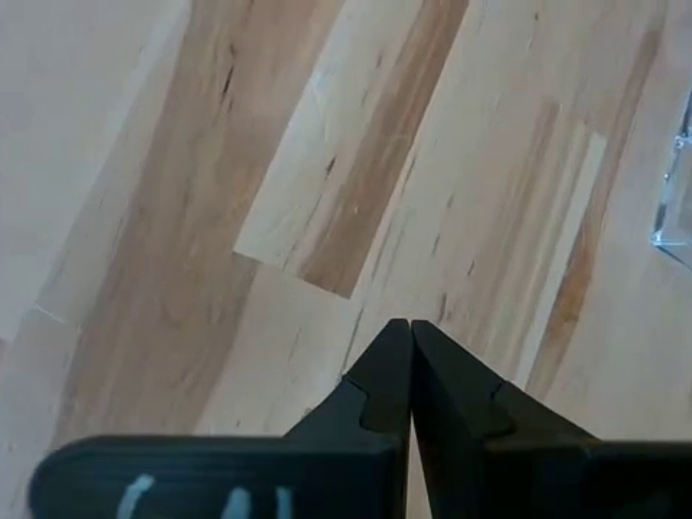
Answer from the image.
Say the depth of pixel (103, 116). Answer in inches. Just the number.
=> 5.6
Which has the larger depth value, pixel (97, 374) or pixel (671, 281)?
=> pixel (671, 281)
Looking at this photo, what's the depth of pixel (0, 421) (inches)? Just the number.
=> 5.3
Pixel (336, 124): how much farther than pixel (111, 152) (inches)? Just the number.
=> 0.9
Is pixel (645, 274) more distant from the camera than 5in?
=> yes
